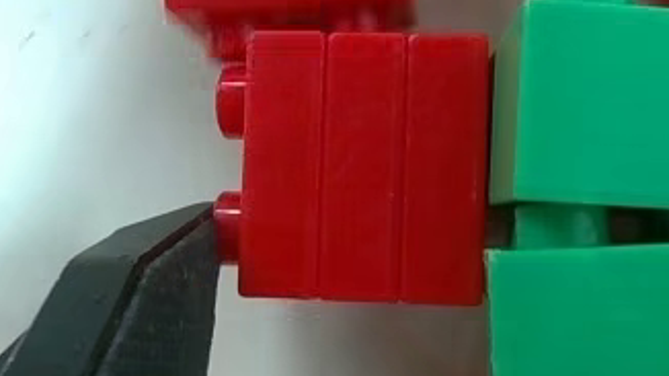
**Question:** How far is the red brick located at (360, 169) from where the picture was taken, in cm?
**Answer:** 9.1 centimeters

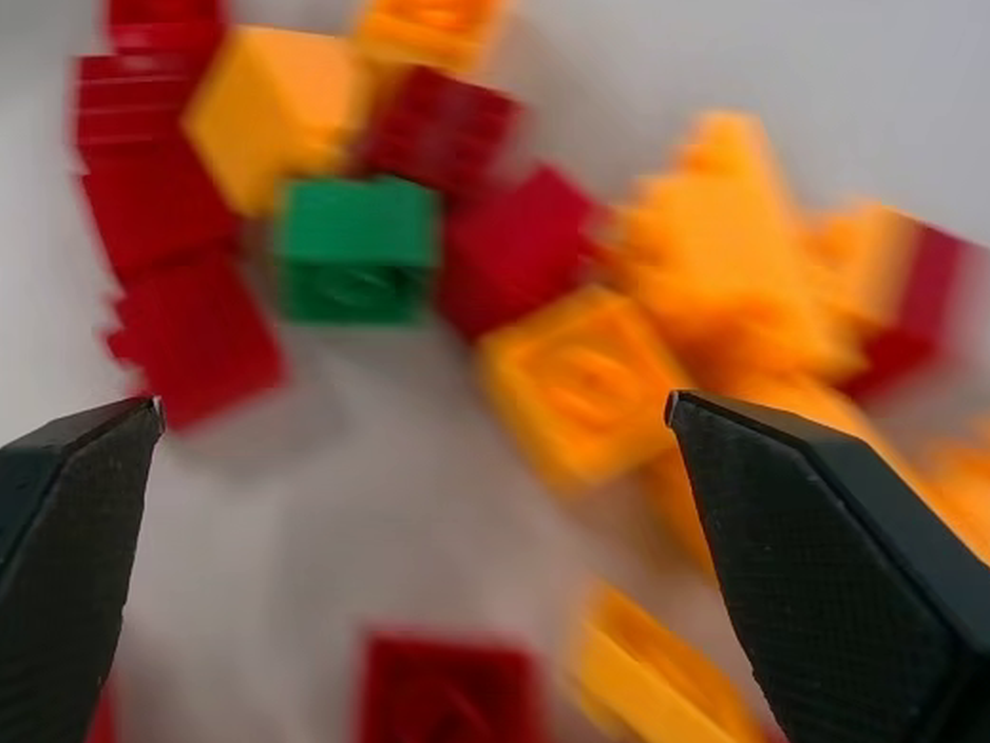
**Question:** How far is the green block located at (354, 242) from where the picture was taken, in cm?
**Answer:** 14.4 centimeters

